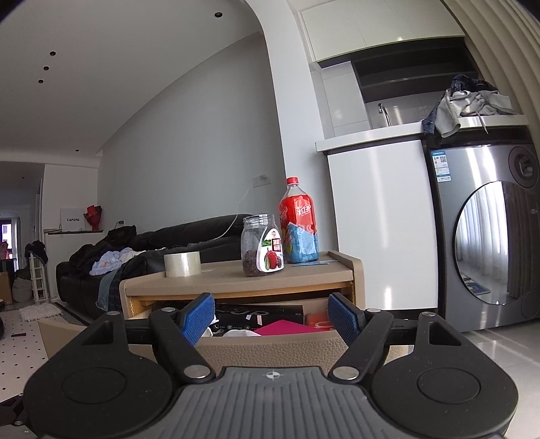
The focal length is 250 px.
**Question:** Taking the black box @ (260, 316) as the closer one, how much farther is the white cabinet @ (378, 223)? Report lengths in m.
**Answer:** 0.641

**Question:** Is it the case that the red soda bottle @ (299, 223) lies farther from the camera than the steel washing machine @ (486, 233)? True or false?
**Answer:** false

**Question:** how far away is the beige desk @ (236, 280) from the steel washing machine @ (486, 233)
Report lengths in m.
**Answer:** 0.991

**Question:** In three-dimensional space, how far apart are the black box @ (260, 316) and the pink card @ (287, 328)? Report lengths in m.
**Answer:** 0.069

**Question:** Tell me how far it is between the surface at (275, 66) and the white cabinet @ (378, 223). Report lengths in m.
**Answer:** 1.201

**Question:** Compute the depth difference, the surface at (245, 89) minus the beige desk @ (236, 280). Report lengths in m.
**Answer:** 1.588

